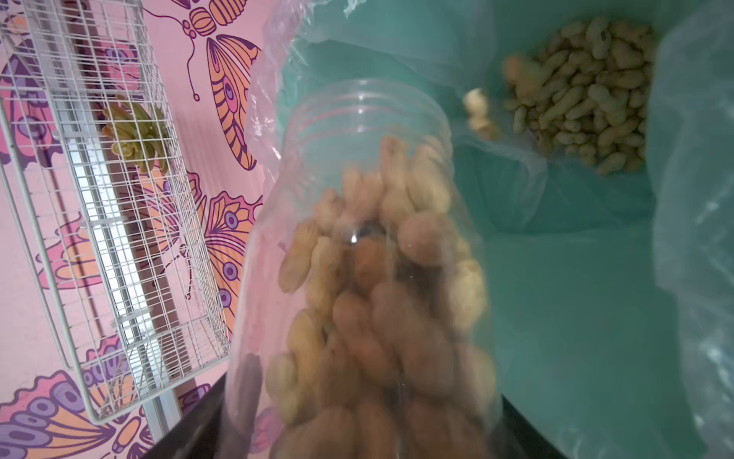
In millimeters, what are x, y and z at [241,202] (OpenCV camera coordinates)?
(-183, -34, 415)

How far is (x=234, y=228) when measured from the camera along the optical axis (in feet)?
1.336

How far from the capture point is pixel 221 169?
0.403 metres

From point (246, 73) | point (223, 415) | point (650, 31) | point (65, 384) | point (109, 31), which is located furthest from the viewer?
point (246, 73)

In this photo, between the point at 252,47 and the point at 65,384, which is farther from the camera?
the point at 252,47

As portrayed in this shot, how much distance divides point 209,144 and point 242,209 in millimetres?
104

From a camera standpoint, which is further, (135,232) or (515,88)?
(135,232)

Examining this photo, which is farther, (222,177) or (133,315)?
(222,177)

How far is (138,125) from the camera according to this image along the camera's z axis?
23.5cm

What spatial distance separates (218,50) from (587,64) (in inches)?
18.83

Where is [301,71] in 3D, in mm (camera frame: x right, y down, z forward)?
(-32, -88, 158)

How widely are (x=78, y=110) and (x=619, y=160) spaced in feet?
1.788

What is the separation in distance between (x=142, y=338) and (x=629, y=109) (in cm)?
53.5

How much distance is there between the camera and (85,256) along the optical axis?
308 mm

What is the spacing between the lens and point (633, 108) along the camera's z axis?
22.2cm

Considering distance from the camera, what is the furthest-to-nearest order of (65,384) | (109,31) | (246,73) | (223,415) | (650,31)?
(246,73) → (109,31) → (65,384) → (650,31) → (223,415)

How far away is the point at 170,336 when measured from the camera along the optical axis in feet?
1.117

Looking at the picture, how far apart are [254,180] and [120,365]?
28.3cm

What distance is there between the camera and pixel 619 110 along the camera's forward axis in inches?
8.86

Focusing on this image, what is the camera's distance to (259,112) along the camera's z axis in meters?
0.184

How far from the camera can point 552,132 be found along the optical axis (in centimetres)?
26.0

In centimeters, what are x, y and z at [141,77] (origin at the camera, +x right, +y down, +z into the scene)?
(-28.7, -18.6, 34.7)

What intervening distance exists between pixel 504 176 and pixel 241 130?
15.43 inches
